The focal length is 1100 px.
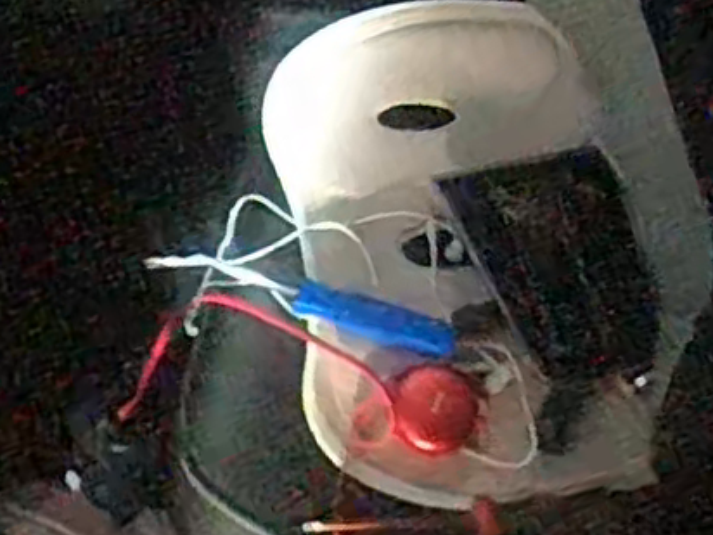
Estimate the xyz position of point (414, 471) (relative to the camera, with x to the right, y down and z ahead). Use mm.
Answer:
(34, 116, 641)

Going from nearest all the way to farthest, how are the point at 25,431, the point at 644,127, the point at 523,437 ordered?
the point at 644,127 → the point at 523,437 → the point at 25,431

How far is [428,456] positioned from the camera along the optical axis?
2.100ft

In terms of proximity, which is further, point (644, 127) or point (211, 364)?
point (211, 364)

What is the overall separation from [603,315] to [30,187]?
1.325ft

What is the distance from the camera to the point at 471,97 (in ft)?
2.430

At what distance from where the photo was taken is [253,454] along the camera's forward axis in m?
0.658

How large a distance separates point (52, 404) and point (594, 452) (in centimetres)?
36.9

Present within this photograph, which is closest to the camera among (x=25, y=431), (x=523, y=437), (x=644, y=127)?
(x=644, y=127)

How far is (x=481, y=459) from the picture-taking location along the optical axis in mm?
658

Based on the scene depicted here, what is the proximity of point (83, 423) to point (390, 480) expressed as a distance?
0.255m

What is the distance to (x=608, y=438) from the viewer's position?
637 millimetres

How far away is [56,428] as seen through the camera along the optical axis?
77.8 cm

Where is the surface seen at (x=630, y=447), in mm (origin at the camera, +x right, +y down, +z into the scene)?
(156, 102, 625)

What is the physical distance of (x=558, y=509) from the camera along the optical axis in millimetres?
629

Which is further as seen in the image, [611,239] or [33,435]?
[33,435]

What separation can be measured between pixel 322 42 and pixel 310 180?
94 millimetres

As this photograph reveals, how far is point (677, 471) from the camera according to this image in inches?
23.73

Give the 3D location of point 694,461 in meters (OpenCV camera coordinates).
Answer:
(0.184, 0.106, 0.595)

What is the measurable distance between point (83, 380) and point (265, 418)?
0.198 meters

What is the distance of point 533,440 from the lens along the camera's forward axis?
0.667m

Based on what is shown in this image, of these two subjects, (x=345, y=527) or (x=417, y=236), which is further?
(x=417, y=236)

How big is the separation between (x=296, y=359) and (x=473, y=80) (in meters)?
0.226
